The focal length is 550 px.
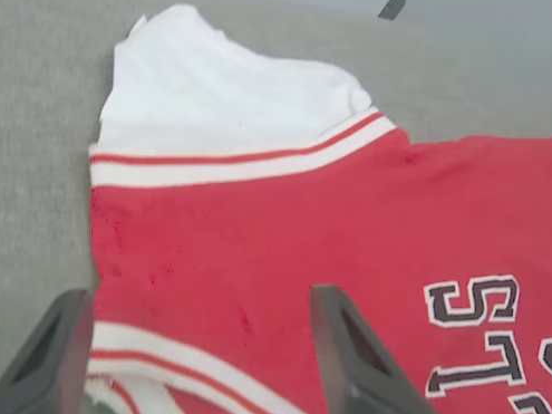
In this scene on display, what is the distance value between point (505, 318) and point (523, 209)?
86 millimetres

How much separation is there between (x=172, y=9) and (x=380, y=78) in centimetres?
15.6

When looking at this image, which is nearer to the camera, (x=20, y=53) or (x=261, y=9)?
(x=20, y=53)

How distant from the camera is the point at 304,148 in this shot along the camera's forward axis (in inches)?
10.74

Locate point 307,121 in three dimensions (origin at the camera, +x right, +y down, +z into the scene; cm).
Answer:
(1.6, -4.6, 28.6)

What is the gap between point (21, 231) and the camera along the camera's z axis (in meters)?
0.190

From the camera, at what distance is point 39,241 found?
191 millimetres

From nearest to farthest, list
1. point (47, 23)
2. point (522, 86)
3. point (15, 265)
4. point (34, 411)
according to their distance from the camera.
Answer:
point (34, 411) → point (15, 265) → point (47, 23) → point (522, 86)

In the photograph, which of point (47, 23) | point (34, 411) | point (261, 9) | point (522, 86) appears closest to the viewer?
point (34, 411)

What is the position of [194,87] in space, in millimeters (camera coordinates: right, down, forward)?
(-41, -61, 268)

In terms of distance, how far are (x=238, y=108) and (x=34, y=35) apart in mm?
106

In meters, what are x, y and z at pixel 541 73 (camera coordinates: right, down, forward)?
(0.253, -0.130, 0.547)

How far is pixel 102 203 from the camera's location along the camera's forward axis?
207 millimetres

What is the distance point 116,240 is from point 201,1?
0.198 m

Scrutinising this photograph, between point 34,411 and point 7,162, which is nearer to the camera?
point 34,411

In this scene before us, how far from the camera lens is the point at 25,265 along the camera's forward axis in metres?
0.184

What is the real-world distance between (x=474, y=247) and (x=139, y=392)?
0.636ft

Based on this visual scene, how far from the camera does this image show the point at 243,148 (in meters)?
0.255

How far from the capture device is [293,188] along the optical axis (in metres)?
0.257

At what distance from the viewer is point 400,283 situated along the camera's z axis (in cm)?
25.6

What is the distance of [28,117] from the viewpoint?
0.219 meters

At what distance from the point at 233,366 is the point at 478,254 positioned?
158mm

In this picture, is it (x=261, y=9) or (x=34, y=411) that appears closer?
(x=34, y=411)
